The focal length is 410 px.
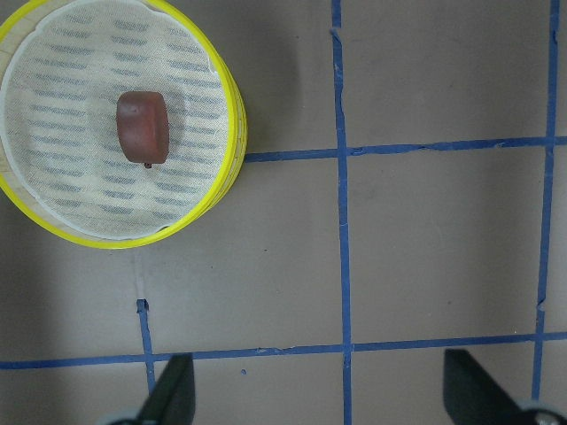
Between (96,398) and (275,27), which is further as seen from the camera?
(96,398)

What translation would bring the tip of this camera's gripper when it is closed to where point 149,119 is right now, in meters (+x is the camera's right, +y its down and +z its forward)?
(-0.126, -0.136, 0.186)

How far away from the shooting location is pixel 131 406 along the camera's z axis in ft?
1.713

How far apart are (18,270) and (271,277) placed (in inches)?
11.98

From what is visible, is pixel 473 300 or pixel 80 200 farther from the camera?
pixel 473 300

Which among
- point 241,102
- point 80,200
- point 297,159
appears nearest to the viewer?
point 80,200

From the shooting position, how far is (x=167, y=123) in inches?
14.82

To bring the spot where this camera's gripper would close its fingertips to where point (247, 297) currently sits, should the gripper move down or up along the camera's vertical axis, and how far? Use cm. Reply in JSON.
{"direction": "down", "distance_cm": 4.6}

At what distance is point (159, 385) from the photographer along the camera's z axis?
4.83 inches

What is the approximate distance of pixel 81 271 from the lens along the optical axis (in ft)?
1.617

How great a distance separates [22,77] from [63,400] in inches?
15.55

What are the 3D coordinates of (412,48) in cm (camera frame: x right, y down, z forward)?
(13.8, -17.9, 44.8)

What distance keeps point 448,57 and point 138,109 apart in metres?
0.329

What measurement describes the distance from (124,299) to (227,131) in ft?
0.846

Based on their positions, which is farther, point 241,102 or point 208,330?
point 208,330

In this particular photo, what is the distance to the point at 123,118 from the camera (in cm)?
34.3

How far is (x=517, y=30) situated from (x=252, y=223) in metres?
0.359

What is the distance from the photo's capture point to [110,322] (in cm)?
50.3

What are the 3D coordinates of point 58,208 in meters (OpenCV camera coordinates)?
(-0.215, -0.004, 0.389)

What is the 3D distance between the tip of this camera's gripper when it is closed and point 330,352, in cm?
37.0

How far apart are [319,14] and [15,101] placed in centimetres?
31.1

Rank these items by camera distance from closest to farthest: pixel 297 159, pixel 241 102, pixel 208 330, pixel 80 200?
pixel 80 200 < pixel 241 102 < pixel 297 159 < pixel 208 330

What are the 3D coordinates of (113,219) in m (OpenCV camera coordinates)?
(-0.164, 0.006, 0.394)

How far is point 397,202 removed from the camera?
47.8 cm

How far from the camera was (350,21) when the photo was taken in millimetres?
445

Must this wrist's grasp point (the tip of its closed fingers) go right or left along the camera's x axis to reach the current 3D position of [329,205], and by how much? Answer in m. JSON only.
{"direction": "right", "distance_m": 0.039}

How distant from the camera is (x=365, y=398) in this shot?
0.519 meters
